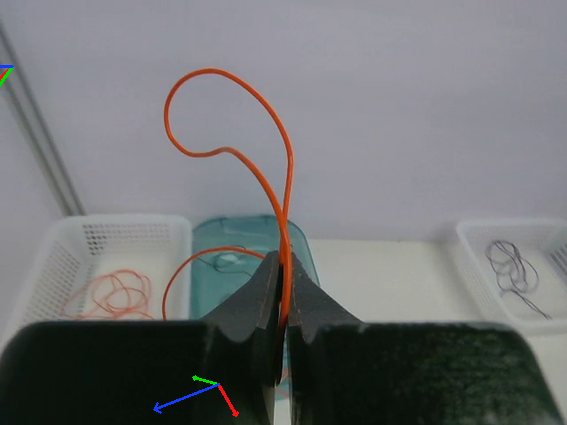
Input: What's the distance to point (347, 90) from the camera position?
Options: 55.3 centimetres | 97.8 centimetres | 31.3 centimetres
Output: 55.3 centimetres
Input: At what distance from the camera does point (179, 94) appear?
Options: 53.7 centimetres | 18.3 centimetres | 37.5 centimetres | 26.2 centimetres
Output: 53.7 centimetres
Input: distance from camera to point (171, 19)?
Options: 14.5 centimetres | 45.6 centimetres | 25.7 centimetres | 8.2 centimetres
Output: 45.6 centimetres
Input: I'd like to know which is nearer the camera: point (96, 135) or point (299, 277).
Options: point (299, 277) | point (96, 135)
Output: point (299, 277)
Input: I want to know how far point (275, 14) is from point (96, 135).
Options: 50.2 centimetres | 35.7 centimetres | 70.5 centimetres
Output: 35.7 centimetres
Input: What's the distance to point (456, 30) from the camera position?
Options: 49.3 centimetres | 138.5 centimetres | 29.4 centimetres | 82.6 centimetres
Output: 49.3 centimetres
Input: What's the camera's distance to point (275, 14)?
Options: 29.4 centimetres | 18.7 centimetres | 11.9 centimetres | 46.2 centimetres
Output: 46.2 centimetres
